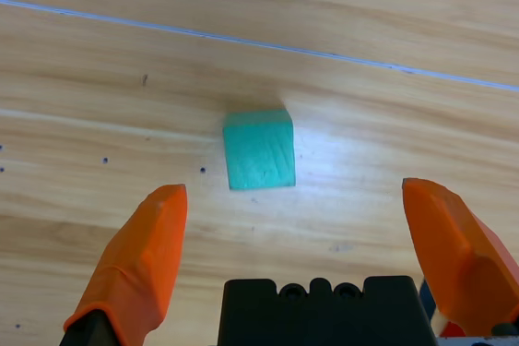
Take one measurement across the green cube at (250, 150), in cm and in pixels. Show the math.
Real span: about 3.9 cm
Opposite edges: (225, 152), (293, 147)
Span in pixels = sqrt((293 - 225)^2 + (152 - 147)^2) = 68 px
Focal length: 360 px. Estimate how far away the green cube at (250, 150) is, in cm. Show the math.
Depth = focal length * real span / span in pixels = 360 * 3.9 / 68 = 20.6 cm
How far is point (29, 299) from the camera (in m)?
0.284
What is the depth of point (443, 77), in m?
0.243
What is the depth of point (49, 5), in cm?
21.4
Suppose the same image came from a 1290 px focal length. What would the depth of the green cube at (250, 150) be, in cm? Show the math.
Depth = focal length * real span / span in pixels = 1290 * 3.9 / 68 = 74.0 cm
